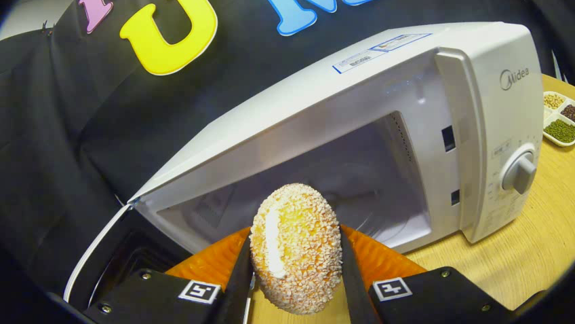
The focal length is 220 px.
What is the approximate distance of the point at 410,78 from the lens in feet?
0.328

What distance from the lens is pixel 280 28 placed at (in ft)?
1.451

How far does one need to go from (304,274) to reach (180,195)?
0.447 feet

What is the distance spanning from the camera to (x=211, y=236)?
25.8cm

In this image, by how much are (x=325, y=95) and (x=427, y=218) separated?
0.186 m

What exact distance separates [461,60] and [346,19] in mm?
483

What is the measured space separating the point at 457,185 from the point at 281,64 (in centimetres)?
48.4

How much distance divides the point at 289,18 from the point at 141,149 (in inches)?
24.92

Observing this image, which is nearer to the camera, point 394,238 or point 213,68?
point 394,238

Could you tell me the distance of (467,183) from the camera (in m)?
0.135

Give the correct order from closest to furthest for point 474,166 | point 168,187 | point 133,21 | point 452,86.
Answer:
point 452,86 < point 474,166 < point 168,187 < point 133,21

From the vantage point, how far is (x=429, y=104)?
0.352 ft

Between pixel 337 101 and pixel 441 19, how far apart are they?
61.5cm

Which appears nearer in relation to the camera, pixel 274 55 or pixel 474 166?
pixel 474 166

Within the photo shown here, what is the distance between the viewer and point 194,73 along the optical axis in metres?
0.513

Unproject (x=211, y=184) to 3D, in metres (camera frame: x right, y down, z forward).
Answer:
(-0.059, 0.021, 0.163)

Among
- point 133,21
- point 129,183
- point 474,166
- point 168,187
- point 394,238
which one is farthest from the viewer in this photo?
point 129,183

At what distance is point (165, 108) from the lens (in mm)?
565

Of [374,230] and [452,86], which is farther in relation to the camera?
[374,230]

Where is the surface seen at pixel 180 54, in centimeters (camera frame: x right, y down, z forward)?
(-30.3, -32.9, 48.1)

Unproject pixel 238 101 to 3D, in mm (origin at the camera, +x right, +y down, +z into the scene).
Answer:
(-132, -179, 545)

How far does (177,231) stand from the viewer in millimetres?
220

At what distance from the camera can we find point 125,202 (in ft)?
2.049
